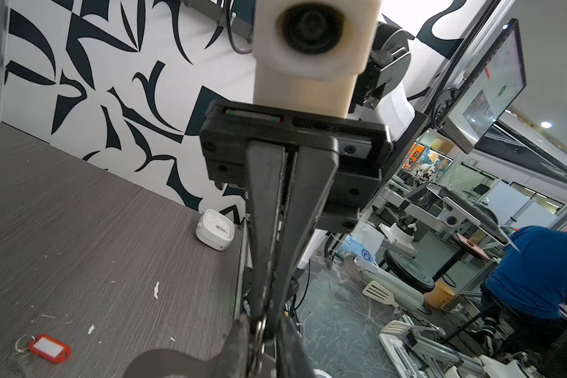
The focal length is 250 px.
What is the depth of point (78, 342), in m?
0.33
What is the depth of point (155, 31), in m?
0.60
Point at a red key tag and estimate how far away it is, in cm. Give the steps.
Location: (46, 346)
Endpoints: (34, 341), (68, 358)
Size in the image = sqrt((68 - 34)^2 + (358 - 341)^2) = 38 px
Real size ≈ 4.5 cm
Depth = focal length * real size / size in the image = 250 * 4.5 / 38 = 29.6 cm
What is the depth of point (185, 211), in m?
0.69
